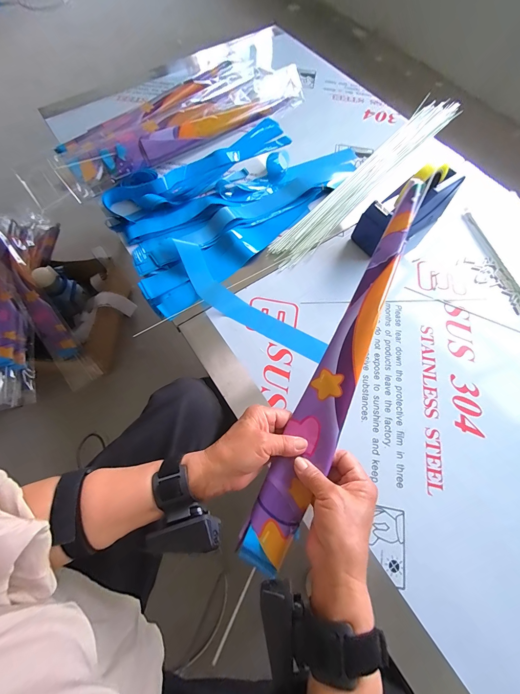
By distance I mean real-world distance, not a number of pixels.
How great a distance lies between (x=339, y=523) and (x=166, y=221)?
628mm

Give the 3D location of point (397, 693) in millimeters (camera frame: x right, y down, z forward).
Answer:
(161, 407, 335)

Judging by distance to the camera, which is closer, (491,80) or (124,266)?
(124,266)

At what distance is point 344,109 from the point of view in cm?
80.0

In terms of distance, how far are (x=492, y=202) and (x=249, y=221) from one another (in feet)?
1.84

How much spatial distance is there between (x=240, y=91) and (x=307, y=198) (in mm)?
375

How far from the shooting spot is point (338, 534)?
24.6 centimetres

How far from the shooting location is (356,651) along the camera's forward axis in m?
0.21

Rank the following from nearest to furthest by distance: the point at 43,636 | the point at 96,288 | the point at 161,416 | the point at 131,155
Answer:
1. the point at 43,636
2. the point at 161,416
3. the point at 131,155
4. the point at 96,288

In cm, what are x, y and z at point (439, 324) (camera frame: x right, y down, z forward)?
(33.5, -4.2, 53.2)

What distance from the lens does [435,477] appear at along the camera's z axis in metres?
0.43

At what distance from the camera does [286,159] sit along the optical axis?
0.69 m

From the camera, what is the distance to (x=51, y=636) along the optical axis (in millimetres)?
207

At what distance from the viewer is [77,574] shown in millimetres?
320

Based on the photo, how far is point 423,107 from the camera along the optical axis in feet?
2.55

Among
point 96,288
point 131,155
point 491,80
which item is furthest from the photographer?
point 491,80

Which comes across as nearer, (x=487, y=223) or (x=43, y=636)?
(x=43, y=636)

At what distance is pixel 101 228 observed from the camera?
118.3 centimetres

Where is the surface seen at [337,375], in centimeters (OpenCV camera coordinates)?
(9.2, 3.4, 33.5)

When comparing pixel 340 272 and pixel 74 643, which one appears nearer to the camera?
pixel 74 643

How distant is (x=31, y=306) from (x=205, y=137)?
69.1 centimetres

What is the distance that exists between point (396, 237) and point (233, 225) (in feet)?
1.12

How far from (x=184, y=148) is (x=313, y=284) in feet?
1.58
